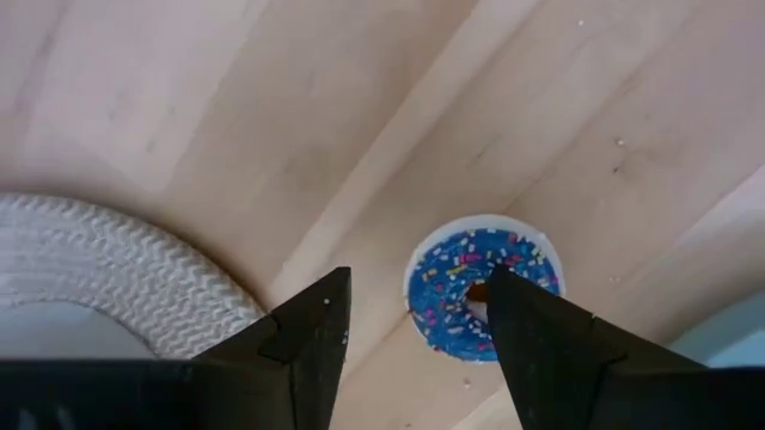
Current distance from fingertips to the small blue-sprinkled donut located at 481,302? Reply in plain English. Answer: From the fingertips, the distance to the small blue-sprinkled donut located at 481,302 comes to 2.1 centimeters.
